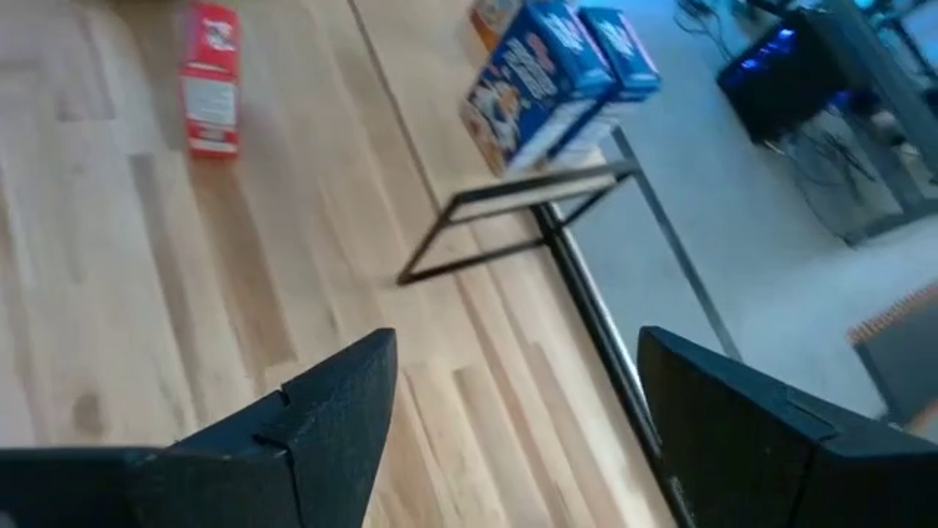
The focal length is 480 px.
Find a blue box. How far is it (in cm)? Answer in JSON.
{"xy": [545, 78], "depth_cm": 33.3}
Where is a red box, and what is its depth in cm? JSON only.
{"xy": [210, 68], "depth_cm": 37.0}
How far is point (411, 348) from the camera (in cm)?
48.1
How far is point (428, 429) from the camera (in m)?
0.458
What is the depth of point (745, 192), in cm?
240.2
